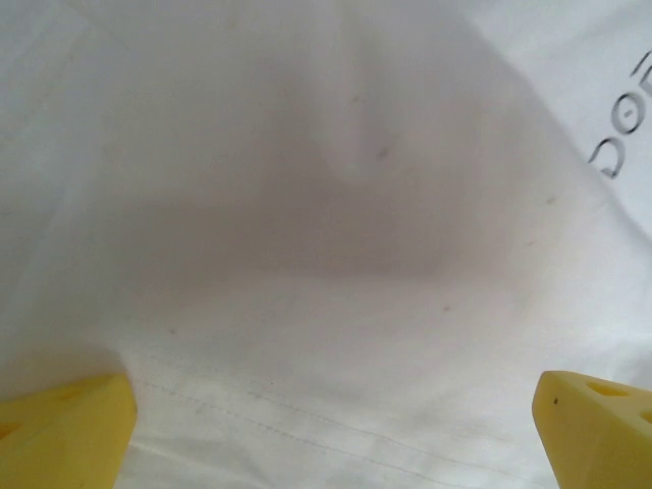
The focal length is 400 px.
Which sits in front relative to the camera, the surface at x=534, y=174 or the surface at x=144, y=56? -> surface at x=144, y=56
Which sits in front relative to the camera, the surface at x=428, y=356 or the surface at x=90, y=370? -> surface at x=90, y=370
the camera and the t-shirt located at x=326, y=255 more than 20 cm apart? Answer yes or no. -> no
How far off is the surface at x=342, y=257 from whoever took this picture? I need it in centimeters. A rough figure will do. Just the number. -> 12
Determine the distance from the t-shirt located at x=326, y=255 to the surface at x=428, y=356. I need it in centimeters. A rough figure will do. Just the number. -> 5
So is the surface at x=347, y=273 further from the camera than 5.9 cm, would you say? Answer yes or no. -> yes
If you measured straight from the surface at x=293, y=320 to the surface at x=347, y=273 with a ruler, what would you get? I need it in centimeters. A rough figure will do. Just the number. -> 2
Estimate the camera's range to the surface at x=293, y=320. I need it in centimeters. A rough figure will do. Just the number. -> 11
